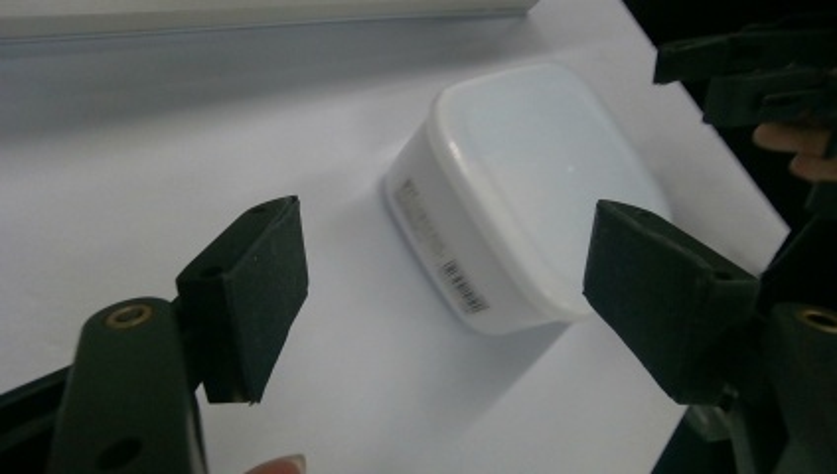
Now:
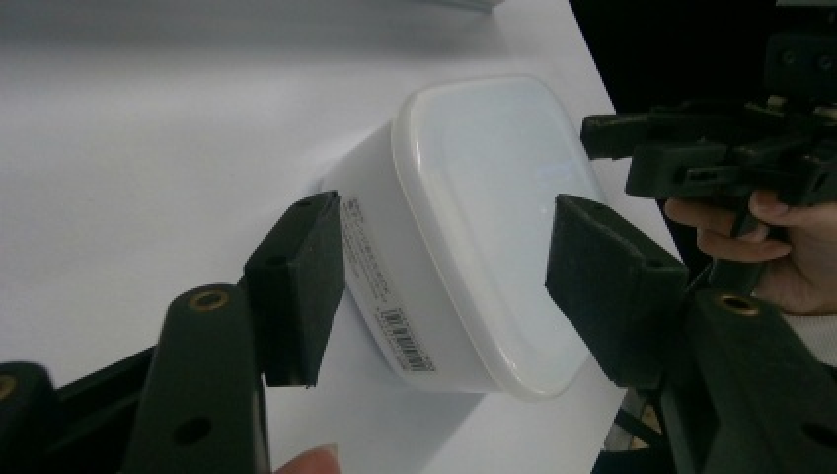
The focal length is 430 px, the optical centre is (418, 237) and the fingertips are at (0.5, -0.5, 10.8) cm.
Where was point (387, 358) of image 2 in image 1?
[449, 302]
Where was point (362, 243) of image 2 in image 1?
[418, 212]
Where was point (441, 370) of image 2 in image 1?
[497, 309]
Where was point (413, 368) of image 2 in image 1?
[474, 309]
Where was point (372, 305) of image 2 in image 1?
[431, 260]
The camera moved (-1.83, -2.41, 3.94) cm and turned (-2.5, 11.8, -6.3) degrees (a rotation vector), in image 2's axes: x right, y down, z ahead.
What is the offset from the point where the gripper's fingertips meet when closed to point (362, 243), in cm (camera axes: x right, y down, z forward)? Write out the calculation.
Match in image 1: (418, 212)
Lens distortion: small
Corrected for the turn = (418, 212) rotated by (2.5, -11.8, 6.3) degrees = (332, 188)
Disparity in y = 188 - 243 = -55 px
Pixels from centre = 188 - 237 = -49 px
Depth = (focal length * move down - pixels from centre * move ahead) / disparity = (430 * (-2.41) - (-49) * 3.94) / (-55) = (-1036.3 - (-193.06)) / (-55) = -843.24 / (-55) = 15.3 cm
Right of the camera = (x - centre x) * depth / focal length = (362 - 418) * 15.3 / 430 = -2.0 cm
Down from the camera = (y - centre y) * depth / focal length = (243 - 237) * 15.3 / 430 = 0.2 cm
From the fingertips = (right, down, depth) - fingertips = (-2.0, 0.2, 15.3) - (0.5, -0.5, 10.8) = (-2.5, 0.7, 4.5) cm
Is that point where the fingertips would close? no
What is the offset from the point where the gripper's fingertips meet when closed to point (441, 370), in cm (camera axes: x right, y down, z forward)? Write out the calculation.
Match in image 1: (497, 309)
Lens distortion: small
Corrected for the turn = (497, 309) rotated by (2.5, -11.8, 6.3) degrees = (400, 292)
Disparity in y = 292 - 370 = -78 px
Pixels from centre = 292 - 237 = 55 px
Depth = (focal length * move down - pixels from centre * move ahead) / disparity = (430 * (-2.41) - 55 * 3.94) / (-78) = (-1036.3 - 216.7) / (-78) = -1253 / (-78) = 16.1 cm
Right of the camera = (x - centre x) * depth / focal length = (441 - 418) * 16.1 / 430 = 0.9 cm
Down from the camera = (y - centre y) * depth / focal length = (370 - 237) * 16.1 / 430 = 5.0 cm
From the fingertips = (right, down, depth) - fingertips = (0.9, 5.0, 16.1) - (0.5, -0.5, 10.8) = (0.4, 5.5, 5.3) cm
Is that point where the fingertips would close? no
